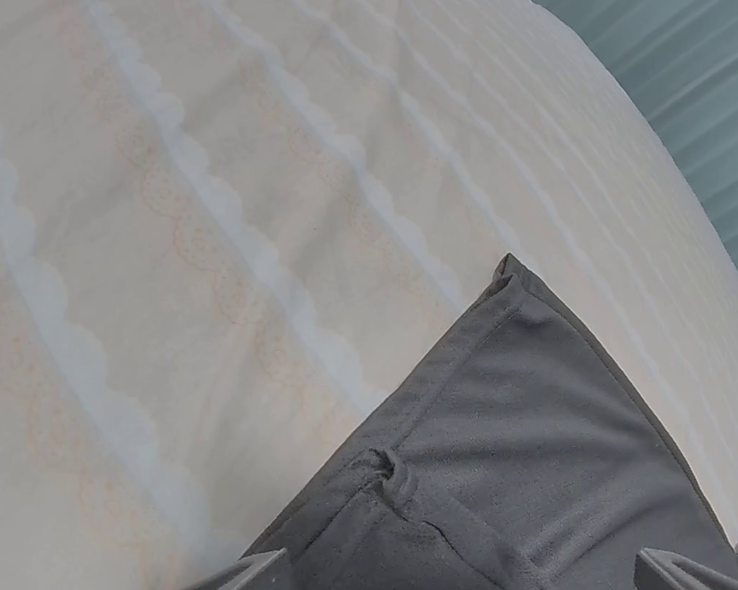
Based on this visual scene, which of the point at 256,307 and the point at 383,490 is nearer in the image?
the point at 383,490

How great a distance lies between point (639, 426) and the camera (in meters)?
0.207

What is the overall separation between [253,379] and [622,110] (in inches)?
38.75

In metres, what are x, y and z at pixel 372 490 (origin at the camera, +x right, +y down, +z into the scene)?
(-0.001, 0.070, 0.125)

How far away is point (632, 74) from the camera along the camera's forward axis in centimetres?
113.2

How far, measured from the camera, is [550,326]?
205 millimetres

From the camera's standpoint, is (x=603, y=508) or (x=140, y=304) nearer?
(x=140, y=304)

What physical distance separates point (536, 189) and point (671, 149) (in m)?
1.363

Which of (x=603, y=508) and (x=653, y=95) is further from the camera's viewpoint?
(x=653, y=95)

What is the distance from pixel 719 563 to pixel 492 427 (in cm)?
30.7

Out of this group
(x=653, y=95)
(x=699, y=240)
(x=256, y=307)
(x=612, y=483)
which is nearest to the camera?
(x=256, y=307)

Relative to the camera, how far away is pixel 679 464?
21.2 centimetres

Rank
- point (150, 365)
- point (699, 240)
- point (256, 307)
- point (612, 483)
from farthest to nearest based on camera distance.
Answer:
point (699, 240), point (612, 483), point (256, 307), point (150, 365)

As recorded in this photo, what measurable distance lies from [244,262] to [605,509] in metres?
0.224

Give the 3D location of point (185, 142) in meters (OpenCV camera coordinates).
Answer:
(-0.085, -0.071, 0.169)

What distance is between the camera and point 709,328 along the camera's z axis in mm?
402

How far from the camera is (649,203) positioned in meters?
0.474

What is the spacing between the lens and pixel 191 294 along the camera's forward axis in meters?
0.139

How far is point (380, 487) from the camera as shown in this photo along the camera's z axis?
127 millimetres

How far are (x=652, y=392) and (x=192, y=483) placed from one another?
327 mm

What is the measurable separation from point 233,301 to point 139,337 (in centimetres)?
3.6

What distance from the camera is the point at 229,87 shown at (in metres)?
0.195

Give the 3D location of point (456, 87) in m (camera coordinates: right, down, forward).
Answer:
(0.068, -0.186, 0.314)
